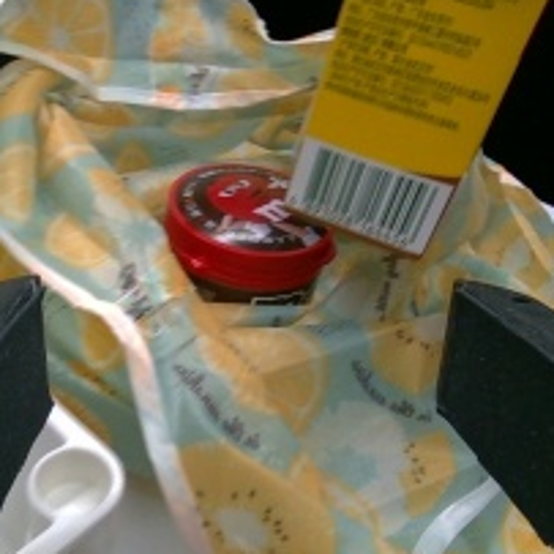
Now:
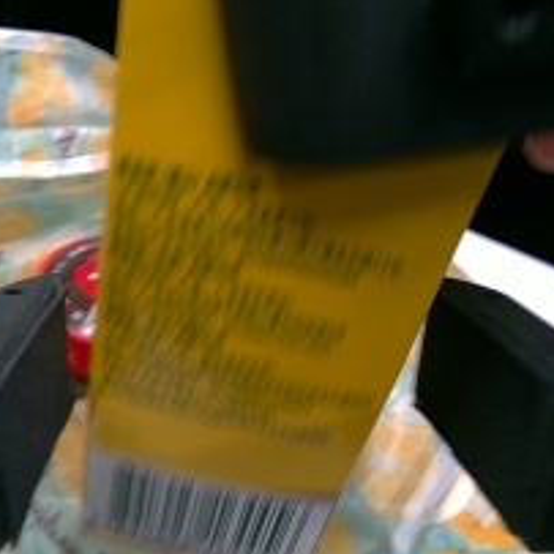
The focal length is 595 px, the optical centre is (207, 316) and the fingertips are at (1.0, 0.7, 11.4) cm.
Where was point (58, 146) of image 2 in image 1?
[190, 81]
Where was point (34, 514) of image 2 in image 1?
[179, 376]
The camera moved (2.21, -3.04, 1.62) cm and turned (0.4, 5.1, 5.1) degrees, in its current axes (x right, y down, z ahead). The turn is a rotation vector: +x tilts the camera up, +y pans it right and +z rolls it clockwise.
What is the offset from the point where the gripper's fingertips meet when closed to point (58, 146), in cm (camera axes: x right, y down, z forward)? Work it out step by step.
In image 1: (190, 81)
Lens distortion: small
Without the rotation = (190, 81) rotated by (-0.4, -5.1, -5.1) degrees = (116, 89)
Shift in x = 116 - 58 = 58 px
Pixels from centre = 116 - 207 = -91 px
Depth = (focal length * move right - pixels from centre * move ahead) / shift = (595 * 2.21 - (-91) * 1.62) / 58 = (1314.95 - (-147.42)) / 58 = 1462.37 / 58 = 25.2 cm
Right of the camera = (x - centre x) * depth / focal length = (58 - 207) * 25.2 / 595 = -6.3 cm
Down from the camera = (y - centre y) * depth / focal length = (146 - 316) * 25.2 / 595 = -7.2 cm
From the fingertips = (right, down, depth) - fingertips = (-6.3, -7.2, 25.2) - (1.0, 0.7, 11.4) = (-7.3, -7.9, 13.8) cm
Would closing now pinch that exact spot? no
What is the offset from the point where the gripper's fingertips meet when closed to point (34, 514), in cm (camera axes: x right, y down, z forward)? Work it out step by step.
In image 1: (179, 376)
Lens distortion: small
Without the rotation = (179, 376) rotated by (-0.4, -5.1, -5.1) degrees = (131, 385)
Shift in y = 385 - 514 = -129 px
Pixels from centre = 385 - 316 = 69 px
Depth = (focal length * move down - pixels from centre * move ahead) / shift = (595 * (-3.04) - 69 * 1.62) / (-129) = (-1808.8 - 111.78) / (-129) = -1920.58 / (-129) = 14.9 cm
Right of the camera = (x - centre x) * depth / focal length = (34 - 207) * 14.9 / 595 = -4.3 cm
Down from the camera = (y - centre y) * depth / focal length = (514 - 316) * 14.9 / 595 = 5.0 cm
From the fingertips = (right, down, depth) - fingertips = (-4.3, 5.0, 14.9) - (1.0, 0.7, 11.4) = (-5.3, 4.3, 3.5) cm
Would closing now pinch that exact spot? no
